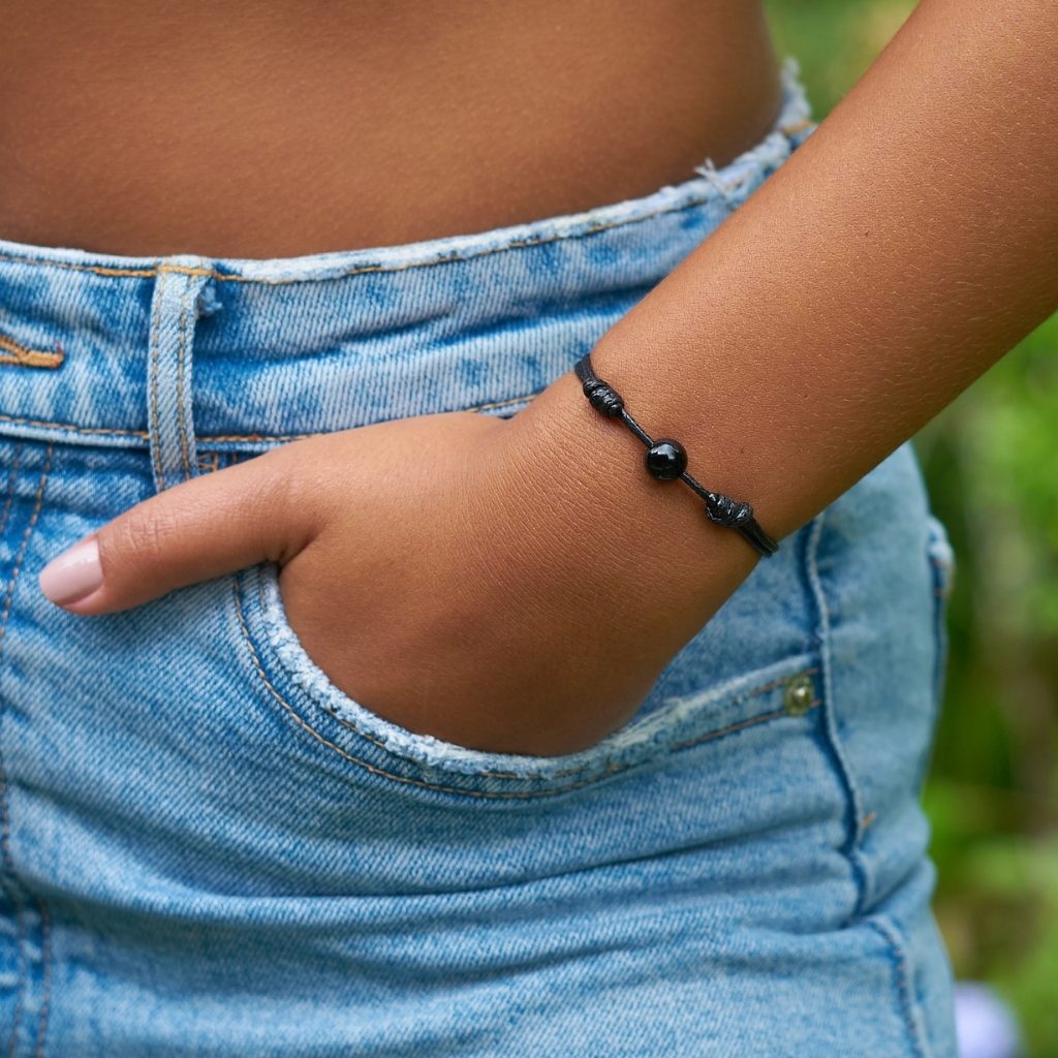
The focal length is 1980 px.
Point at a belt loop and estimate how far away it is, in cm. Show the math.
Pixel: (173, 366)
Opposite edges: (166, 487), (179, 254)
Apparent size = sqrt((179 - 166)^2 + (487 - 254)^2) = 233 px
Actual size: about 5.2 cm
Distance from the camera = focal length * actual size / apparent size = 1980 * 5.2 / 233 = 44.2 cm
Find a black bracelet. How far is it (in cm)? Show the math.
Pixel: (673, 463)
Opposite edges: (573, 367), (773, 554)
Apparent size = sqrt((773 - 573)^2 + (554 - 367)^2) = 274 px
Actual size: about 5.8 cm
Distance from the camera = focal length * actual size / apparent size = 1980 * 5.8 / 274 = 41.9 cm
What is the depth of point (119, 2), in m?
0.444
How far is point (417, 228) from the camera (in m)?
0.461
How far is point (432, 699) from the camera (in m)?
0.433
